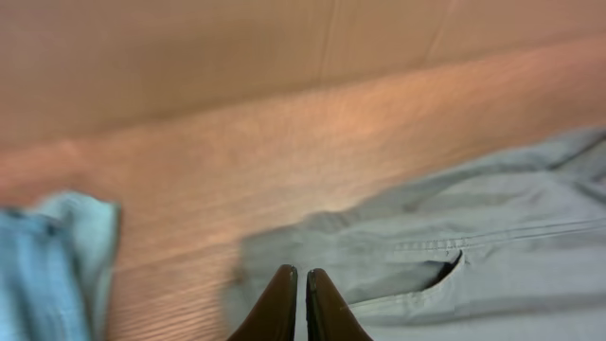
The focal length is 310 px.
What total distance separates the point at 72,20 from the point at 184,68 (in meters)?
0.10

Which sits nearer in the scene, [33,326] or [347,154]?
[33,326]

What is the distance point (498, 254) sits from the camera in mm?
321

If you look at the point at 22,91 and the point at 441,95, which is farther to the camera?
the point at 441,95

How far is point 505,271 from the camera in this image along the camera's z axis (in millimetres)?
314

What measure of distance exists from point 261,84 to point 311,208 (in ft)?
0.52

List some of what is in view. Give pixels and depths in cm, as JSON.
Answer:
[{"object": "shorts", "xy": [473, 247], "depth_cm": 32.3}]

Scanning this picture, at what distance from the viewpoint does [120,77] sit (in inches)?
11.83

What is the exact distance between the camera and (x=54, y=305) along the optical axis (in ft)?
0.74

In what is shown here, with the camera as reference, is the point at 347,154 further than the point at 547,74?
No

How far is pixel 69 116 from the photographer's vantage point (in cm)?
32.5

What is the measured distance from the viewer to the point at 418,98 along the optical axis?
39.9cm

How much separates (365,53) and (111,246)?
34.5 cm

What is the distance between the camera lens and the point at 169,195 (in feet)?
1.09

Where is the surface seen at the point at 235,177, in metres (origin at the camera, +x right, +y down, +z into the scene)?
(-0.077, 0.007, 0.343)

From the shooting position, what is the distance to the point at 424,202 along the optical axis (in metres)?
0.34

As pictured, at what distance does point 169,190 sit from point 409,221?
0.26 metres

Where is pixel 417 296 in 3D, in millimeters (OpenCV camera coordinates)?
(111, 123, 301)
